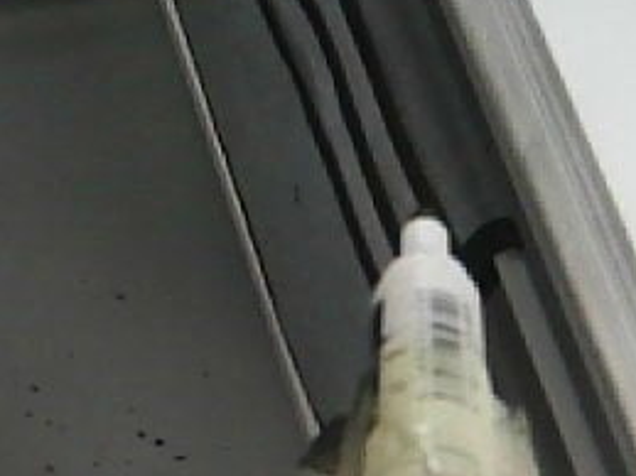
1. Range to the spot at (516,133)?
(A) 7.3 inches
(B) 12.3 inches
B
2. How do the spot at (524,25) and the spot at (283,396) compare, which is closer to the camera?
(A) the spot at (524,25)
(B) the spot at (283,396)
A
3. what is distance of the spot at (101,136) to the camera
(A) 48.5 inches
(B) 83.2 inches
A
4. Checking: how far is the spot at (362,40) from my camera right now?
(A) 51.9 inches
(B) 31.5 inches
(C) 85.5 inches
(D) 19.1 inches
D
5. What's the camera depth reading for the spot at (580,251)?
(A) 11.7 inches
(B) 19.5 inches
A
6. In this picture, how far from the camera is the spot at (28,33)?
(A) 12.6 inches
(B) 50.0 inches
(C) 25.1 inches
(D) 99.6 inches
B
